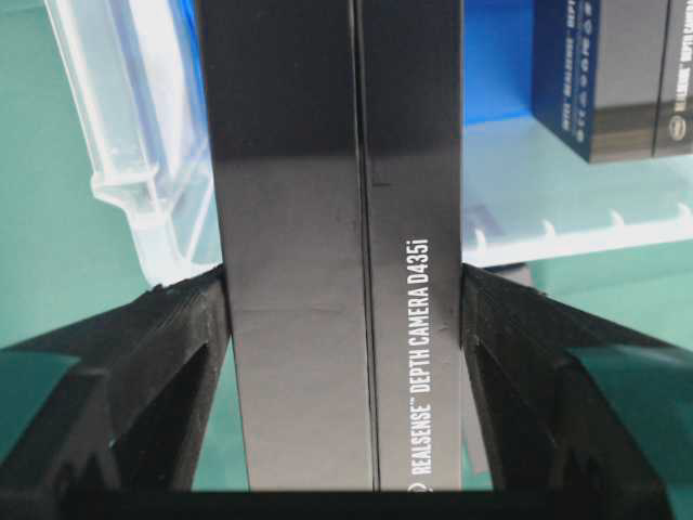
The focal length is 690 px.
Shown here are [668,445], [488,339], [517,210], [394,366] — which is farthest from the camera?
[517,210]

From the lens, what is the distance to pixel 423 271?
0.503ft

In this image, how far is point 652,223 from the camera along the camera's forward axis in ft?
1.03

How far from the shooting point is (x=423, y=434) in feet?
0.54

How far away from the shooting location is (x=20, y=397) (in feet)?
0.30

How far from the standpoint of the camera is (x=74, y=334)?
0.11 metres

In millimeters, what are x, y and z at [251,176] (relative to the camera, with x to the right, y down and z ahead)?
(-18, -17, 146)

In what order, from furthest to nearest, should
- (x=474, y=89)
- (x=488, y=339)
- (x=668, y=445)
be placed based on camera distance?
(x=474, y=89)
(x=488, y=339)
(x=668, y=445)

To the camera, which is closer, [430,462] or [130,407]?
[130,407]

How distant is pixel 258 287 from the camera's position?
6.05 inches

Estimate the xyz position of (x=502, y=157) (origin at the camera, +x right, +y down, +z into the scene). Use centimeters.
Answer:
(9.3, -5.4, 38.5)

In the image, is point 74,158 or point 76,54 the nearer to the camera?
point 76,54

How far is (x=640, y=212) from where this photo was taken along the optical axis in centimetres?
32.1

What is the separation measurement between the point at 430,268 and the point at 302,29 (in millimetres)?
57

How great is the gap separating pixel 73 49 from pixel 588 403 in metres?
0.22

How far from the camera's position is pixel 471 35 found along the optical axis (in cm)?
39.6

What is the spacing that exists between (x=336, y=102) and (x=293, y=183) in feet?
0.06

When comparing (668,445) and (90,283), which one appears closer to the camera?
(668,445)

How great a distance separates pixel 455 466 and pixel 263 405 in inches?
1.92

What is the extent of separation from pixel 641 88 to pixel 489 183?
0.279ft

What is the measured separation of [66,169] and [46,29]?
0.08 meters

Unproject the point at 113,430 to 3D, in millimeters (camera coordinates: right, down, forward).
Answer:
(-33, 26, 101)

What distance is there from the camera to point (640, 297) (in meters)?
0.51
